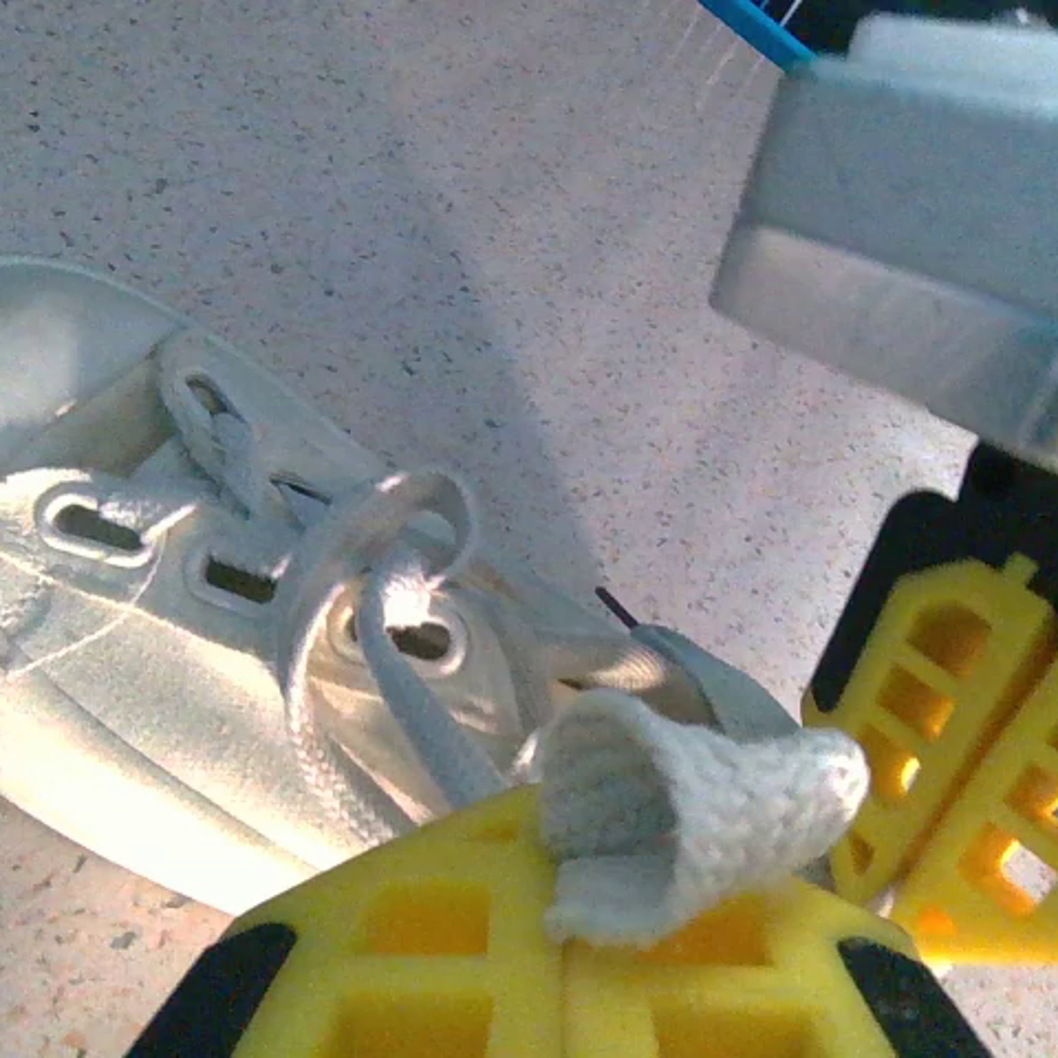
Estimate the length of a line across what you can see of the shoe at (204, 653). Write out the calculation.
True span ≈ 9.9 cm
Opposite edges: (90, 847), (338, 428)
Apparent span = √((338 − 90)² + (847 − 428)²) = 487 px
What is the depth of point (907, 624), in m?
0.124
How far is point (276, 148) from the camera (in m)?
0.301
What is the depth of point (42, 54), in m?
0.277
